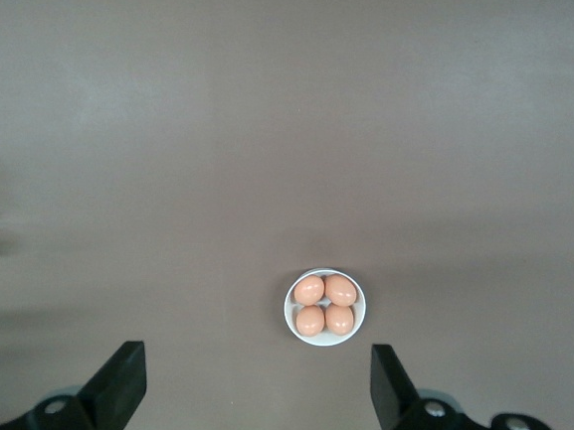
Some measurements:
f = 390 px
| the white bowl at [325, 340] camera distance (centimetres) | 57 |
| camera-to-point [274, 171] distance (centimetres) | 56 |
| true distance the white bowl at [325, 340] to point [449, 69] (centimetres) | 43 |
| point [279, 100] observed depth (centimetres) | 54 |
